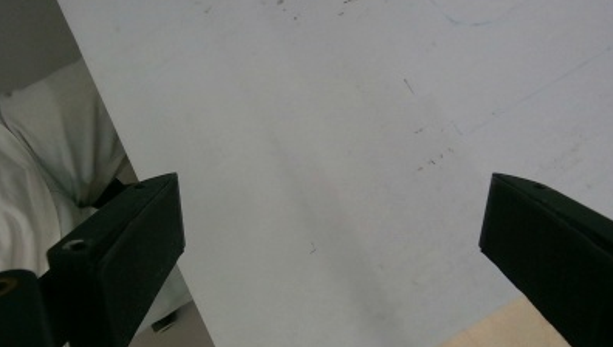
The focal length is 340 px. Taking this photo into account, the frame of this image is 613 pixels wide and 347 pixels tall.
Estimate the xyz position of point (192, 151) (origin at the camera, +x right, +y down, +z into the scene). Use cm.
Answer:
(-9.6, -1.9, 28.1)

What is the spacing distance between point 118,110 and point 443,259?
297mm

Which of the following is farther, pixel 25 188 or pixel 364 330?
pixel 25 188

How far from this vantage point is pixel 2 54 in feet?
3.403

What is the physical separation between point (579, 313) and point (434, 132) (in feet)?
0.724

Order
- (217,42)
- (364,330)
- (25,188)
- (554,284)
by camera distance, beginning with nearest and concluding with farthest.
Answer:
(554,284) < (364,330) < (217,42) < (25,188)

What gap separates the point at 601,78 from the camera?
276 mm

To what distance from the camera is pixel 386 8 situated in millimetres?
298

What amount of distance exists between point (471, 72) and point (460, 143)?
0.209 ft

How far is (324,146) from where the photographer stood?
276mm

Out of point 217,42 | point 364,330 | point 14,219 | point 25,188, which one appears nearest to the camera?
point 364,330

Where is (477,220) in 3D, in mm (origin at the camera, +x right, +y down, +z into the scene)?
(130, 36, 259)

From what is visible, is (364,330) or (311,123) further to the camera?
(311,123)

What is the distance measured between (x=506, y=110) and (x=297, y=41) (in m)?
0.184

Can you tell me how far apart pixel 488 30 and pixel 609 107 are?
112mm

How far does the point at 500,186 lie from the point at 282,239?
0.195m

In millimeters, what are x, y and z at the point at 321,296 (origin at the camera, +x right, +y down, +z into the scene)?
(11, 92, 254)

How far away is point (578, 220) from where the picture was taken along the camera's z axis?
2.71 inches

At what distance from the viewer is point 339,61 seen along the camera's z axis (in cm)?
29.0

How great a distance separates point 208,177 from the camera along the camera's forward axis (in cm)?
27.6

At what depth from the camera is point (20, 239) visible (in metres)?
0.355

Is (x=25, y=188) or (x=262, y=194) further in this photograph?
(x=25, y=188)

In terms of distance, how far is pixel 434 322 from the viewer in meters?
0.246
